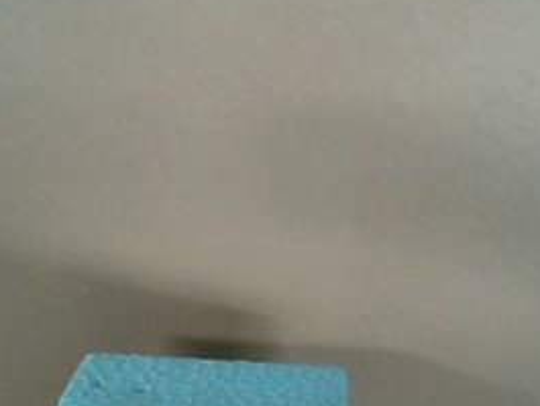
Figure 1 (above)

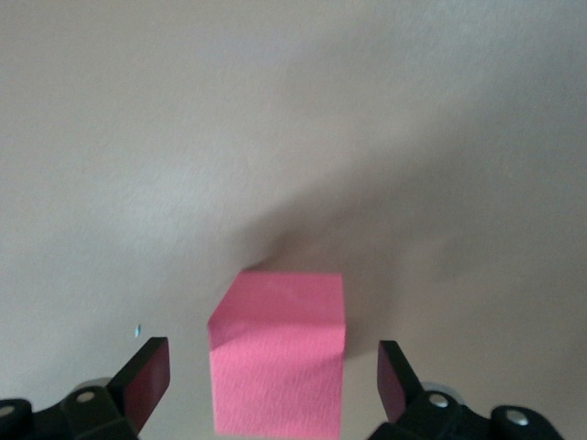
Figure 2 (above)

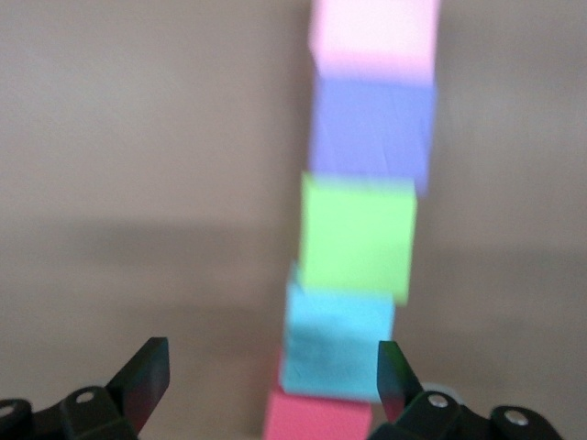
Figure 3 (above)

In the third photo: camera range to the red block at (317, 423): 20.7 cm
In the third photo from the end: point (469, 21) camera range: 19.4 cm
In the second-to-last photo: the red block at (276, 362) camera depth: 15.6 cm
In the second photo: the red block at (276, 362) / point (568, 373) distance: 18.3 cm
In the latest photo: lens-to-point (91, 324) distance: 27.0 cm
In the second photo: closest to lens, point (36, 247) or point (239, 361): point (239, 361)
